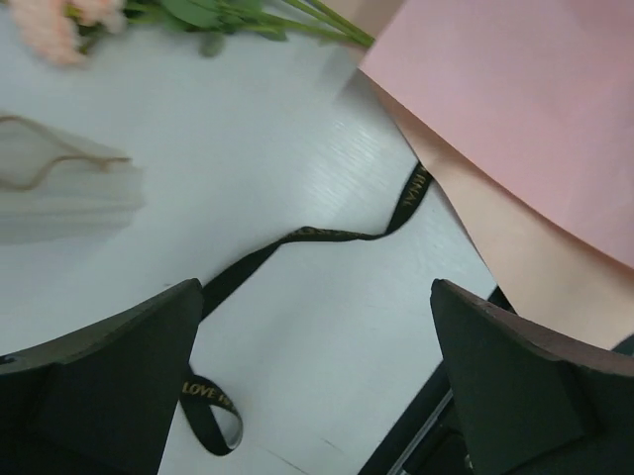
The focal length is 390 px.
Depth of the spot at (365, 253) from the viewer, in m? 0.389 m.
From the camera's point of view, is the spot at (336, 436) more than 0.6 m away? No.
how far away is the spot at (405, 137) from the camera in this shot
Use m. 0.381 m.
